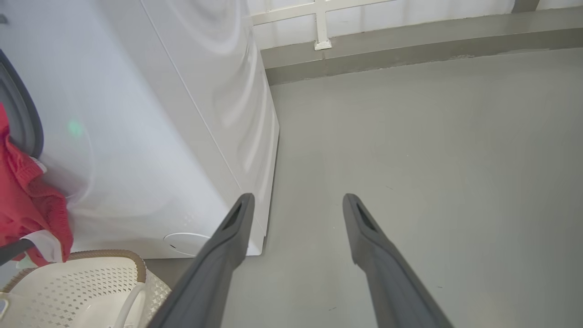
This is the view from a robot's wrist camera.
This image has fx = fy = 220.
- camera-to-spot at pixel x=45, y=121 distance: 230 millimetres
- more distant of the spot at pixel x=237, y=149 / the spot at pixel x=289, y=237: the spot at pixel x=289, y=237
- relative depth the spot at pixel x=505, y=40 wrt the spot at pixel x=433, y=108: 111 millimetres
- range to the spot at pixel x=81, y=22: 145 millimetres
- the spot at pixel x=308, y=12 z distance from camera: 835 millimetres
